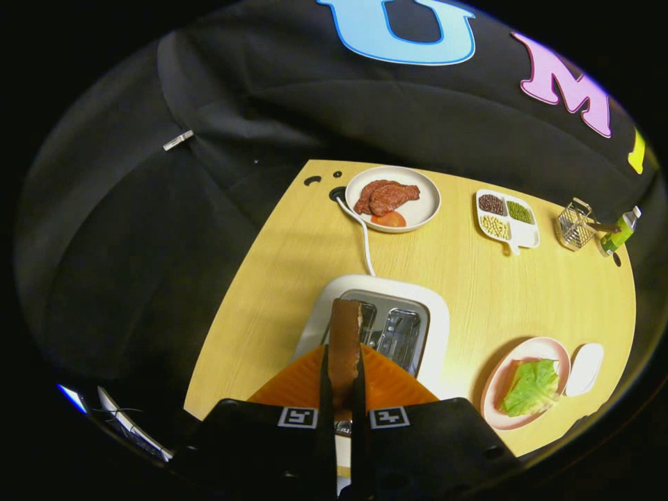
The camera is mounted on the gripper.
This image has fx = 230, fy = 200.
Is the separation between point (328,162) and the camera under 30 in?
Yes.

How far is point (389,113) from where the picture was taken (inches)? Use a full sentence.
In this image, the depth of point (389,113) is roughly 17.3 in.

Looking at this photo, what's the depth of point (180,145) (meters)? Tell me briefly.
Along the camera's viewing axis, point (180,145) is 0.534 m out.

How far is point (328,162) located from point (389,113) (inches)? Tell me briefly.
Between point (328,162) and point (389,113), the distance is 9.6 in.

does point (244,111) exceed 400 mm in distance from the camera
Yes.

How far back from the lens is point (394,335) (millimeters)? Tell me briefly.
Point (394,335) appears at a camera distance of 167 mm.

